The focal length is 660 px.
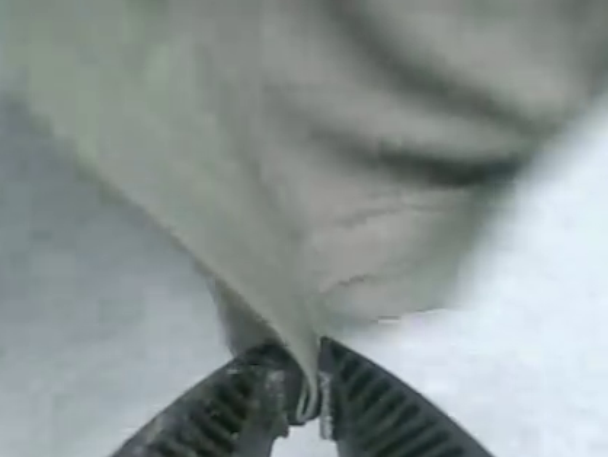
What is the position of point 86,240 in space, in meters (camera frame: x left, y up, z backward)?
(0.072, -0.004, -0.224)

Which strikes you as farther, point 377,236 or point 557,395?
point 557,395

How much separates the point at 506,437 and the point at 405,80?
16.4 centimetres

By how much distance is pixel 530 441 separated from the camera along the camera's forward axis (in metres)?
0.292

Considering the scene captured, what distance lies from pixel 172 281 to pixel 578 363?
18.9cm

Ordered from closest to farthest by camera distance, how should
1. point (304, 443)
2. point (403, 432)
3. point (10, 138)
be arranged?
1. point (403, 432)
2. point (10, 138)
3. point (304, 443)

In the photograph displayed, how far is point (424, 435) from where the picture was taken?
104mm

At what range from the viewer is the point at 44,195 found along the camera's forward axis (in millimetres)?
219

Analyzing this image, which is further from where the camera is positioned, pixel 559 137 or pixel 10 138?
pixel 559 137

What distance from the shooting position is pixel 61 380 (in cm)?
22.5

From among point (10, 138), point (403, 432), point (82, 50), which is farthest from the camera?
point (10, 138)

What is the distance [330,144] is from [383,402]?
5.26 inches

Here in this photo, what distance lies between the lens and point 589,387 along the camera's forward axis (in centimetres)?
30.0

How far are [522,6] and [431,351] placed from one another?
5.51 inches

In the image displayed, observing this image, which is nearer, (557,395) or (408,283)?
(408,283)

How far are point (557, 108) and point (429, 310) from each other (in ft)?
0.313

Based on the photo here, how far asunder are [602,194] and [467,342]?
92 mm

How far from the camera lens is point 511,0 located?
251 mm

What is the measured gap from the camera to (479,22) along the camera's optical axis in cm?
24.6

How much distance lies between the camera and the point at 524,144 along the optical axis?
26.0 centimetres

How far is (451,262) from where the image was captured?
0.256m

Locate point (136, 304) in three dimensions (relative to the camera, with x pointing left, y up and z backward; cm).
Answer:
(5.8, -2.6, -23.1)

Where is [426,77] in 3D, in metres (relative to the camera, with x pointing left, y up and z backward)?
(-0.045, 0.054, -0.240)
